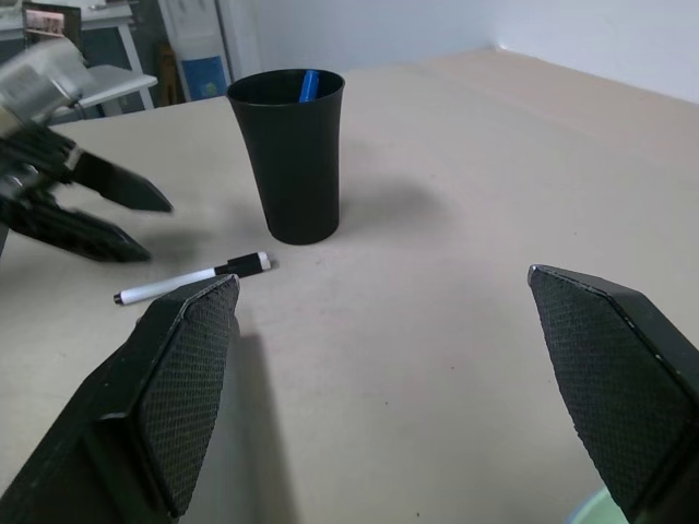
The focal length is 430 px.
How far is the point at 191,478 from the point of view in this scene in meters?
0.07

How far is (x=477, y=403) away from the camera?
0.22 m

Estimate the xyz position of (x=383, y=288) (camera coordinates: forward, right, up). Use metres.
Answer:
(0.299, 0.027, -0.020)

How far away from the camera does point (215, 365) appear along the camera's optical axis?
0.282 ft

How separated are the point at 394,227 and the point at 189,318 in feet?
0.97

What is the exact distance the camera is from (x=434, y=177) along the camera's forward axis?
42.0cm

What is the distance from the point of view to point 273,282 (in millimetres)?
314

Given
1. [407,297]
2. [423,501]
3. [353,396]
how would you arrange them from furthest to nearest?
[407,297] → [353,396] → [423,501]

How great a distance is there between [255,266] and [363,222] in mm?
103

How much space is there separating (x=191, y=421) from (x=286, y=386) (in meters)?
0.17

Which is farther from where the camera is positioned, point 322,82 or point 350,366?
point 322,82

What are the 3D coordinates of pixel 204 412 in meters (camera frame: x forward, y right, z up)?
(0.079, -0.026, -0.028)

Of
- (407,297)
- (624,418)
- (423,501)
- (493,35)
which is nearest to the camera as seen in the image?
(624,418)

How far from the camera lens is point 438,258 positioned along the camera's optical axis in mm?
321

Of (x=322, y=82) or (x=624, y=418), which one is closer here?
(x=624, y=418)

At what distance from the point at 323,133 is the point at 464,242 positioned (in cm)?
13.5

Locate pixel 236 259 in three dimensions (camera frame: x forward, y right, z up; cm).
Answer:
(32.0, -8.0, 0.0)

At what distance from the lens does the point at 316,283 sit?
0.31m

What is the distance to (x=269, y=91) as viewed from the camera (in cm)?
33.8

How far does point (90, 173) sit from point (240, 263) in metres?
0.12

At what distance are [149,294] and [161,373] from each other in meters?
0.26

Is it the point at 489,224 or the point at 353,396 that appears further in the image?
the point at 489,224

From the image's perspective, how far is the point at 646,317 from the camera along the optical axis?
0.07m
